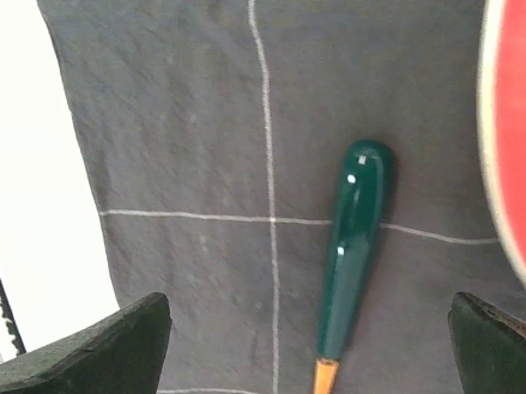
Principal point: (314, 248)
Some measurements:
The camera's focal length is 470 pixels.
1. Give the 3D coordinates of the green handle relative to the camera origin, in mm, with the axis convention x forward, y left, z up.
143, -16, 25
